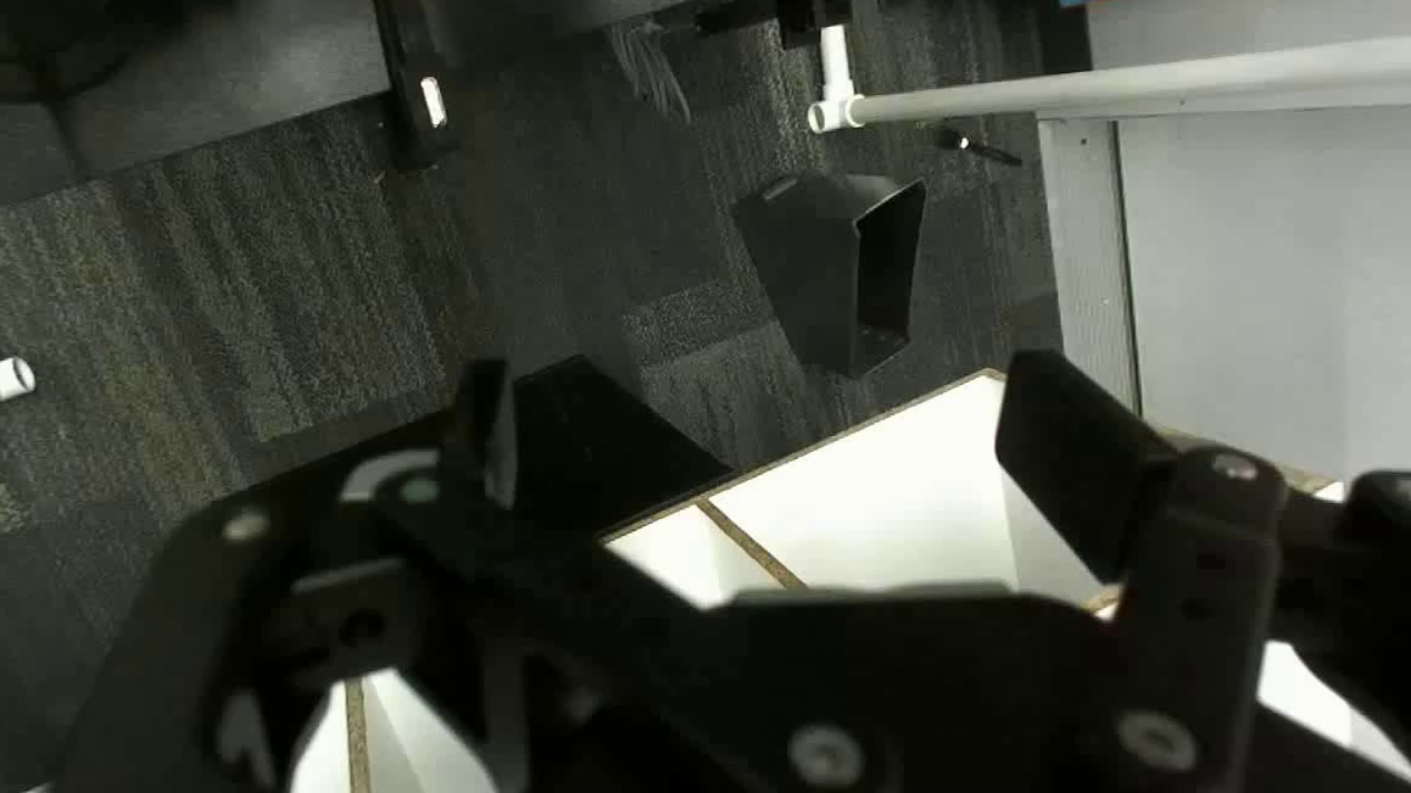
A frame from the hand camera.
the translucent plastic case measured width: not in this picture
